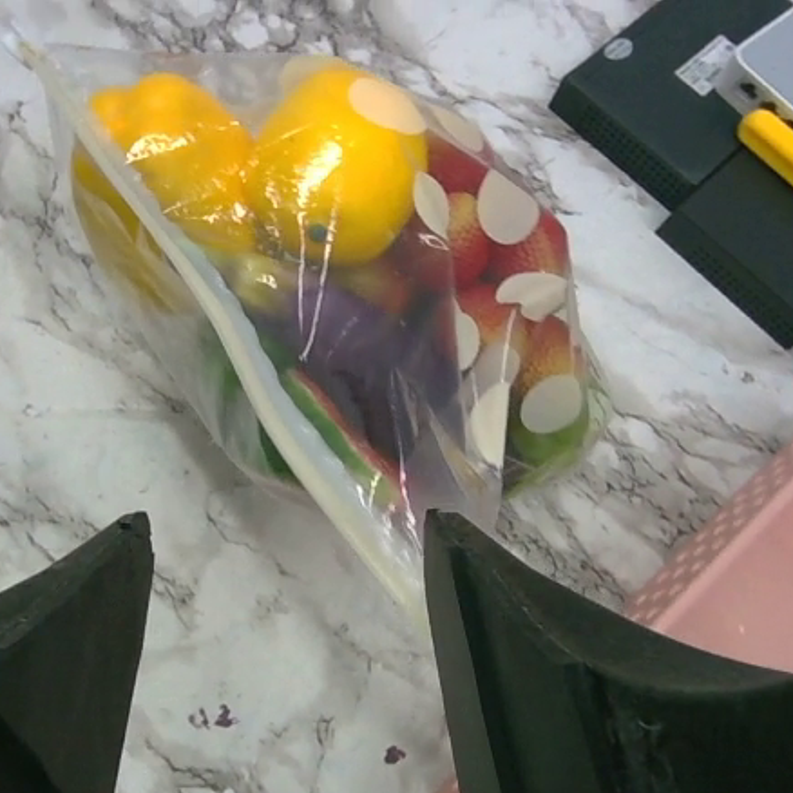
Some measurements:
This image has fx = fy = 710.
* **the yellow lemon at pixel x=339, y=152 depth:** 22.9 centimetres.
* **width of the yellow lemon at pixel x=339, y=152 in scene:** 5.6 centimetres.
